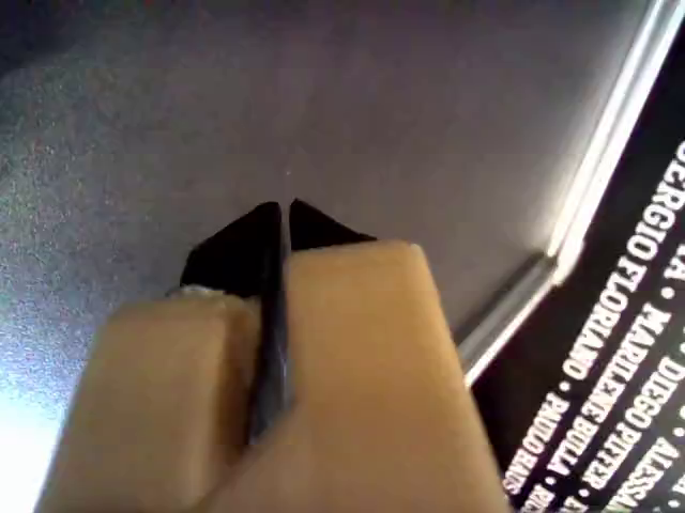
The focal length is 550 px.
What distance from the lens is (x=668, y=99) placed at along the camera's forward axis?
0.508 m
